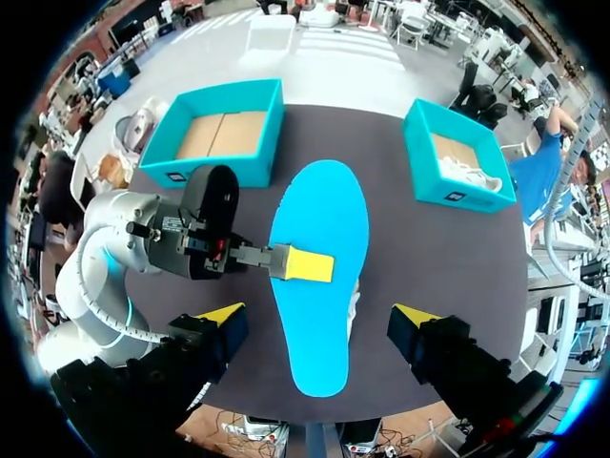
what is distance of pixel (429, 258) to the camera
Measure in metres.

From the viewpoint of this photo, pixel (429, 258) is 0.490 metres away.

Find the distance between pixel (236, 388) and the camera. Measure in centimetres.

From where the picture was taken, pixel (236, 388) is about 38.1 centimetres away.

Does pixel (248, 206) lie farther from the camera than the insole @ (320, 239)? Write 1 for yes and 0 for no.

1

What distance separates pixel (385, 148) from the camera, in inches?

The distance from the camera to pixel (385, 148) is 22.0 inches.

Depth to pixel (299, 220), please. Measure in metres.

Pixel (299, 220) is at a depth of 0.178 metres.

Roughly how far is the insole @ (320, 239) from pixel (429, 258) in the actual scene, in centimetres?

The real-world distance between the insole @ (320, 239) and pixel (429, 258) is approximately 44.1 centimetres.

